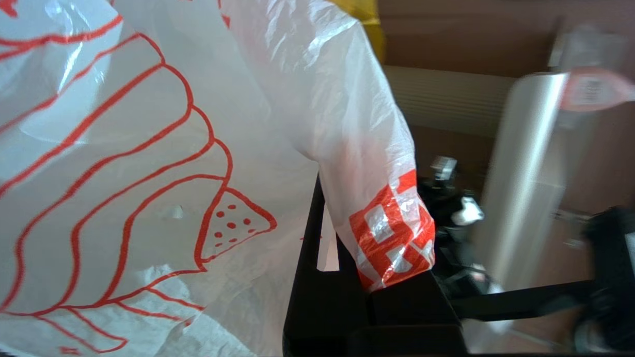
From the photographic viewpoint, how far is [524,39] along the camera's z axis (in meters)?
0.876

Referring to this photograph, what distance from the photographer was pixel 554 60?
840mm

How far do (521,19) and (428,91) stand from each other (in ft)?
1.072

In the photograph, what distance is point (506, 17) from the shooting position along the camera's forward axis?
87.5 centimetres

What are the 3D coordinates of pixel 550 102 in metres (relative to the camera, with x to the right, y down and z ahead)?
(0.413, -0.136, 0.604)

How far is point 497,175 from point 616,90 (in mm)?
330

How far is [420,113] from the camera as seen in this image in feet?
2.668

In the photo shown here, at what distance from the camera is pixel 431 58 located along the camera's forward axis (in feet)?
3.320

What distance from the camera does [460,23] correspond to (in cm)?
93.5

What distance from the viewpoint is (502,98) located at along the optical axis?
2.336 ft

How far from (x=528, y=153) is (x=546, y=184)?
0.097 m

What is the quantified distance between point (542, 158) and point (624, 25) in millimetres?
367

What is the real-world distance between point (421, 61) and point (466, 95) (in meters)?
0.322

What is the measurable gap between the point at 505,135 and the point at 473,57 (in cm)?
39.6

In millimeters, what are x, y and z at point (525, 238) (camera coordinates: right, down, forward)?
(476, 138, 776)

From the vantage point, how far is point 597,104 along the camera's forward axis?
2.472ft

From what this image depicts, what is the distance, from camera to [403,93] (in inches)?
32.53

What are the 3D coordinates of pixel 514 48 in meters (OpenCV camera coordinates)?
(0.520, -0.345, 0.898)
